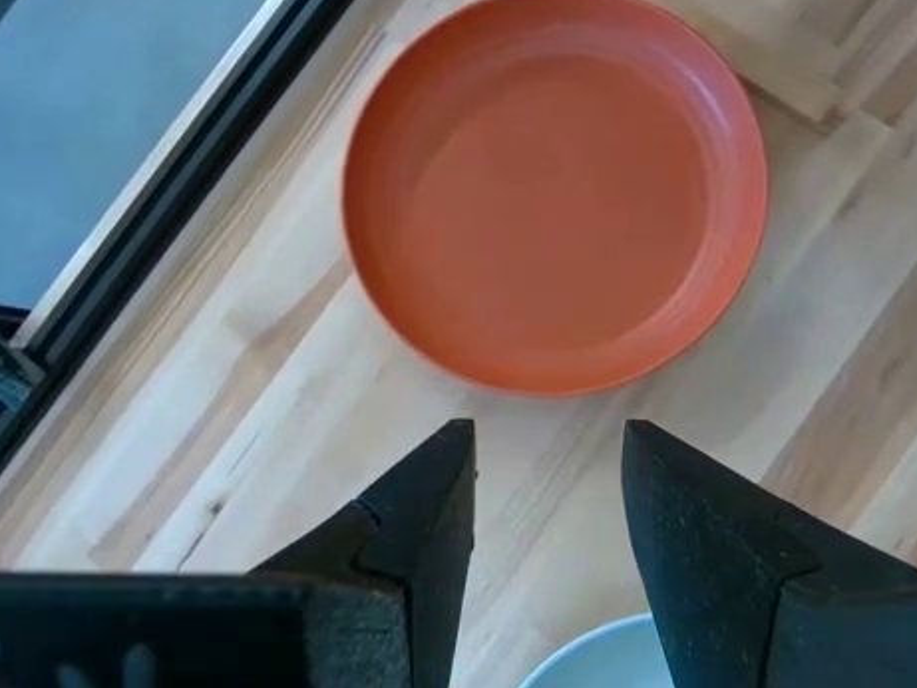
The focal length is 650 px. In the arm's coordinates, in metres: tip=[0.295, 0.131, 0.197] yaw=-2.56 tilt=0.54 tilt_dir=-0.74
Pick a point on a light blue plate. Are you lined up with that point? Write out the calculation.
Light blue plate: at (609, 661)
Spot straight below the gripper: (584, 448)
Offset right in the image ~ 0.009 m
Offset up in the image ~ -0.095 m
Image right, in the arm's axes = (cos(yaw), sin(yaw)) = (cos(-2.56), sin(-2.56)) = (-0.836, -0.549)
Image up, in the arm's axes = (-sin(yaw), cos(yaw)) = (0.549, -0.836)
Move = offset right * image right + offset up * image up = 0.009 * (-0.836, -0.549) + (-0.095) * (0.549, -0.836) = (-0.060, 0.074) m
New position = tip + move = (0.295, 0.131) + (-0.060, 0.074) = (0.235, 0.205) m
Distance to move = sqrt((-0.060)**2 + 0.074**2) = 0.095 m
Lined up (within 0.02 m)? 0.095 >= 0.02, so no
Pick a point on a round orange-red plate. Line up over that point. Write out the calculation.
Round orange-red plate: at (557, 172)
Spot straight below the gripper: (584, 448)
Offset right in the image ~ -0.009 m
Offset up in the image ~ 0.136 m
Image right, in the arm's axes = (cos(yaw), sin(yaw)) = (cos(-2.56), sin(-2.56)) = (-0.836, -0.549)
Image up, in the arm's axes = (-sin(yaw), cos(yaw)) = (0.549, -0.836)
Move = offset right * image right + offset up * image up = -0.009 * (-0.836, -0.549) + 0.136 * (0.549, -0.836) = (0.082, -0.109) m
New position = tip + move = (0.295, 0.131) + (0.082, -0.109) = (0.377, 0.022) m
Distance to move = sqrt(0.082**2 + (-0.109)**2) = 0.136 m
Lined up to begin with (within 0.02 m)? 0.136 >= 0.02, so no
